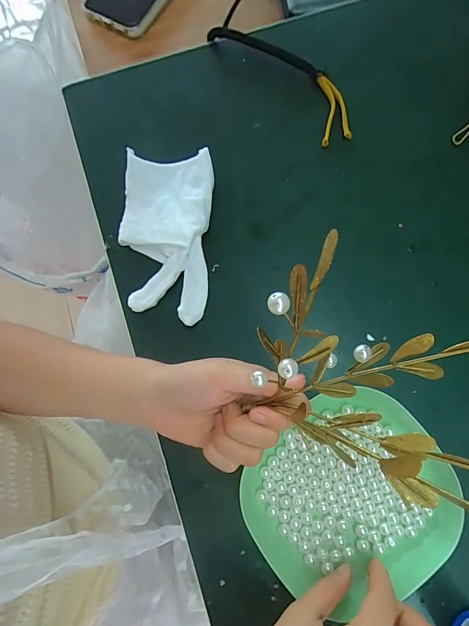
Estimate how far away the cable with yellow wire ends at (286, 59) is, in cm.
34.0
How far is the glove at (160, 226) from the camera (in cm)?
30.2
